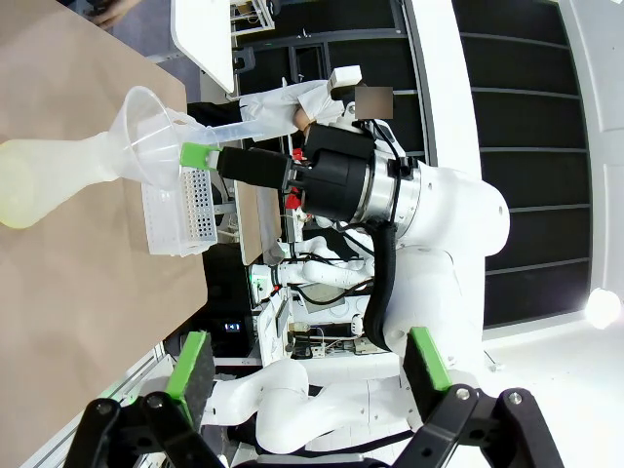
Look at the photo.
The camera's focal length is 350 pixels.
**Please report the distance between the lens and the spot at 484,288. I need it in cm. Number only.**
448.9

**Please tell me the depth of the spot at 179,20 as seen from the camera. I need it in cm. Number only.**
80.7

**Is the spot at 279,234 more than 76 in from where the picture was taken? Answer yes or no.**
yes

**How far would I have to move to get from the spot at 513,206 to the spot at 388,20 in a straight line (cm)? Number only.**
338.5

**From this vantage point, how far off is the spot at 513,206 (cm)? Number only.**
431.4

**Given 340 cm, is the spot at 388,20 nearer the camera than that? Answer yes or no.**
no

